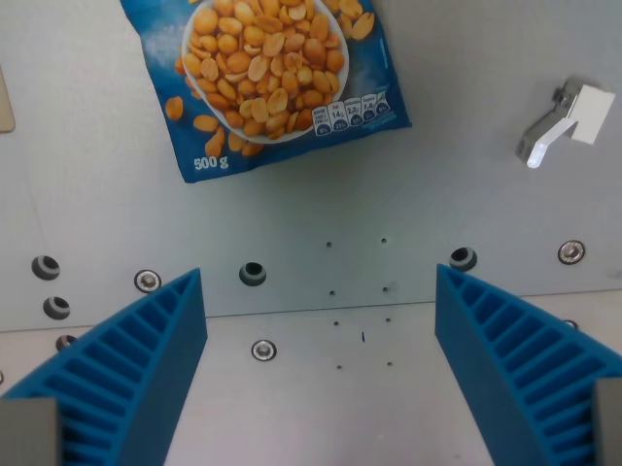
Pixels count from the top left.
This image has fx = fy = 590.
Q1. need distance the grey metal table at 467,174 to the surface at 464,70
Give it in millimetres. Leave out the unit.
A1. 57

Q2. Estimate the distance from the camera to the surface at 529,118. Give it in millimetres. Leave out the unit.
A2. 320

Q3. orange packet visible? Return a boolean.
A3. False

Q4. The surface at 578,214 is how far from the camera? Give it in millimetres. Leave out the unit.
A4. 344

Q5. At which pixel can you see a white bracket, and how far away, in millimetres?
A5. 564,121, 303 millimetres

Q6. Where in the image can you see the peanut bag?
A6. 267,78

